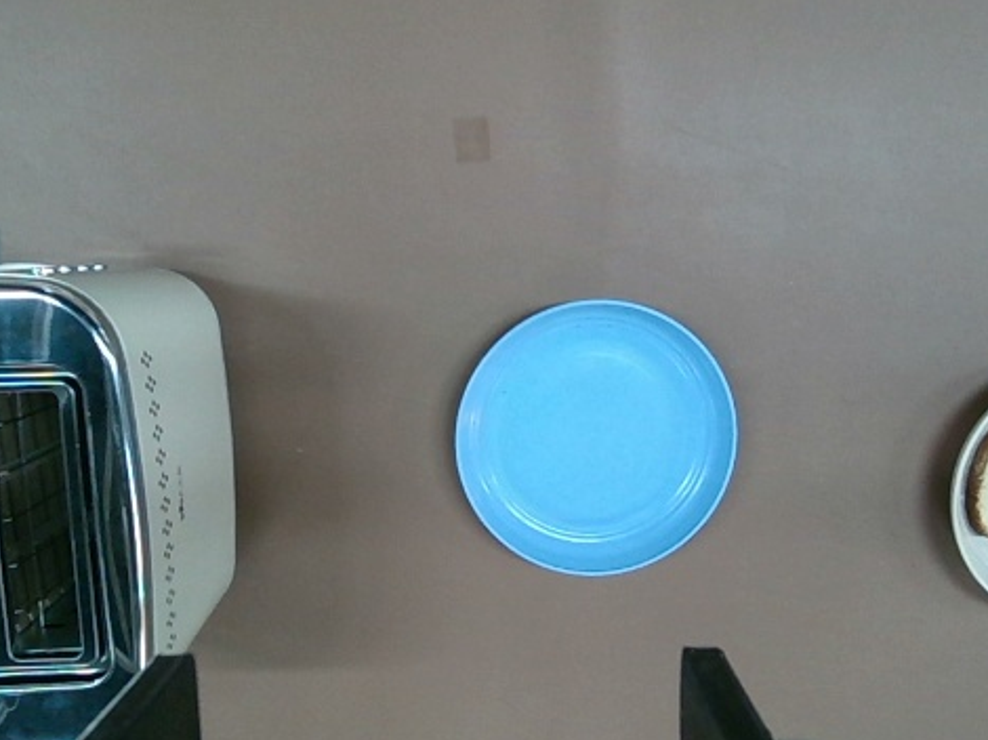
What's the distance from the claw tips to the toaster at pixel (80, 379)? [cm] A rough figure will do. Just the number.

30

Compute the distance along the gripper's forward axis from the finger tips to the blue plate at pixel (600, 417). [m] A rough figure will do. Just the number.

0.42

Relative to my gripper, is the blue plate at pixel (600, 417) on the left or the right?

right

